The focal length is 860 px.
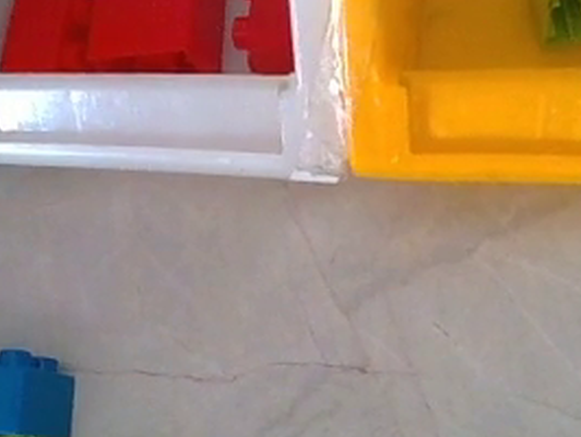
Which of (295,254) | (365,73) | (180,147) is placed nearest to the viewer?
(365,73)

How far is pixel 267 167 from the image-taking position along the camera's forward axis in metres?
0.226

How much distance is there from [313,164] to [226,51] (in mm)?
65

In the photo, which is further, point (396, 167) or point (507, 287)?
point (507, 287)

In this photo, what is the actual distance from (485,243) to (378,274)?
2.9cm

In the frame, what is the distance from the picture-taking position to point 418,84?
8.05 inches

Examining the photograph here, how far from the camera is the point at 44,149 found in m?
0.241

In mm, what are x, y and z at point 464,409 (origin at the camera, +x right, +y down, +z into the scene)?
(43, 49, 231)

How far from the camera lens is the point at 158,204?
0.266 metres

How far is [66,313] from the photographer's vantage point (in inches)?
10.37

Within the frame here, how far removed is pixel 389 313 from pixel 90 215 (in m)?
0.099

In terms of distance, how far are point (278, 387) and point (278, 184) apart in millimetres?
59

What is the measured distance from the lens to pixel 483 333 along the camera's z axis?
234mm

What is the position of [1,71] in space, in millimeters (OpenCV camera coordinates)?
(-88, -45, 251)

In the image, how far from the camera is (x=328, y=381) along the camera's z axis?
0.240m

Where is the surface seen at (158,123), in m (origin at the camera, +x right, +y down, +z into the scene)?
(-0.036, -0.026, 0.229)

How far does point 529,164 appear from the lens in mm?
209

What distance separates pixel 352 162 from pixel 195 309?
70 mm

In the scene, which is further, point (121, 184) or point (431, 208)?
point (121, 184)

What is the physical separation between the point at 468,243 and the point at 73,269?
0.119 metres

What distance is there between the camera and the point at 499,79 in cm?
20.2

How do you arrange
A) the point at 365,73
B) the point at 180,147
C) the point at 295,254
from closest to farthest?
the point at 365,73 < the point at 180,147 < the point at 295,254

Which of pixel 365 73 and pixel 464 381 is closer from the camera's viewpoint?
pixel 365 73
